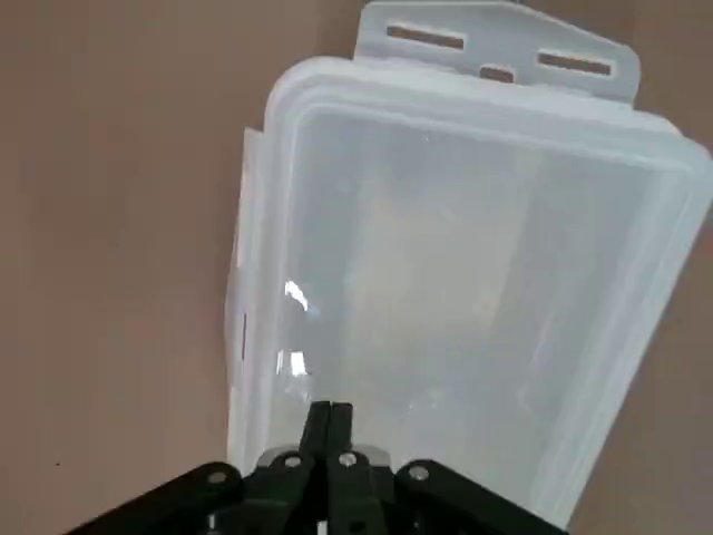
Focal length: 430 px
proximity winner the spot at (259, 511) vs the spot at (362, 330): The spot at (259, 511).
the spot at (50, 55)/the spot at (146, 358) closer to camera: The spot at (50, 55).
the spot at (557, 486) depth value: 21.8cm.
straight-line distance the spot at (362, 330) to the spot at (259, 511): 18.4cm.
